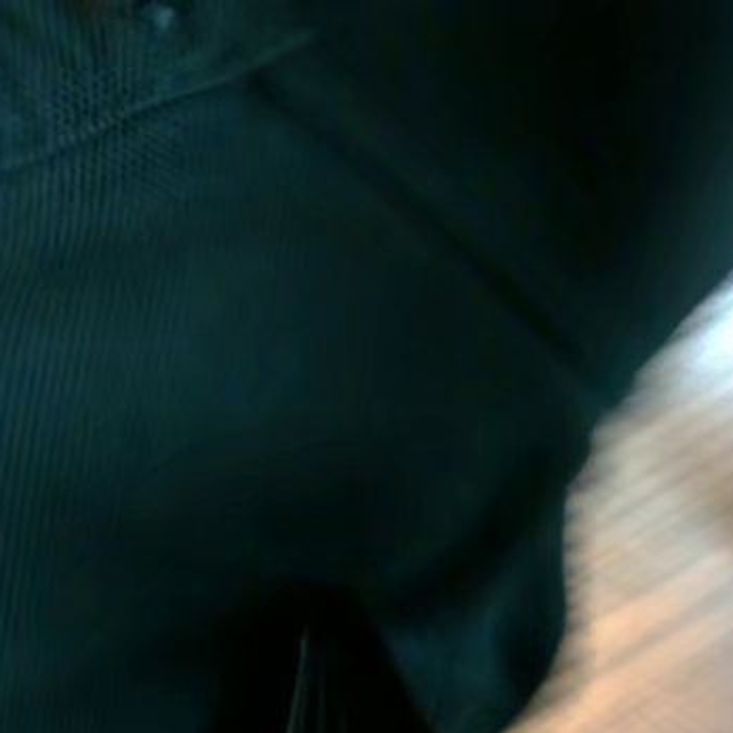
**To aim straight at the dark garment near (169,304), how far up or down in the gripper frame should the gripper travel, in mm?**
Estimate: 25 mm up.

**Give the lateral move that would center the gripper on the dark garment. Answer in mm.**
Should be 31 mm left.

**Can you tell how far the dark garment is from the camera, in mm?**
About 138 mm.

